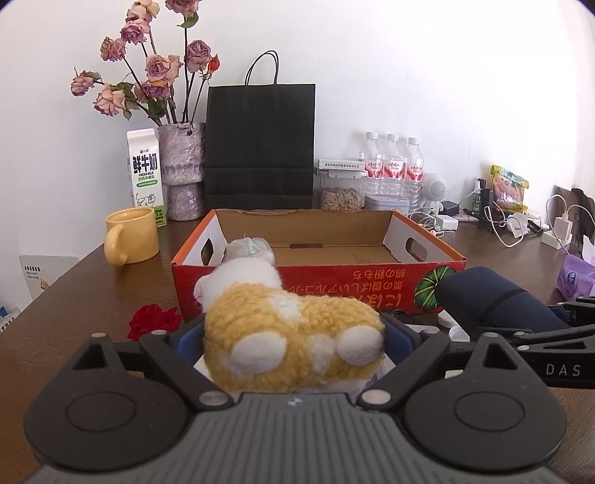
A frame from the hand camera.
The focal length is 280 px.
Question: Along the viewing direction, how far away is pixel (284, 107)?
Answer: 56.6 centimetres

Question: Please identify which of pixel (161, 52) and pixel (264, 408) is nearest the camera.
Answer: Pixel (264, 408)

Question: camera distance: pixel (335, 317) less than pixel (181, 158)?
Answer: Yes

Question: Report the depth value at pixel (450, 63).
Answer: 61.5 centimetres

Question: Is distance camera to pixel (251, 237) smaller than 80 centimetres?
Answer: Yes

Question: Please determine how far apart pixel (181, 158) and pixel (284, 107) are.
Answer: 26.1 centimetres

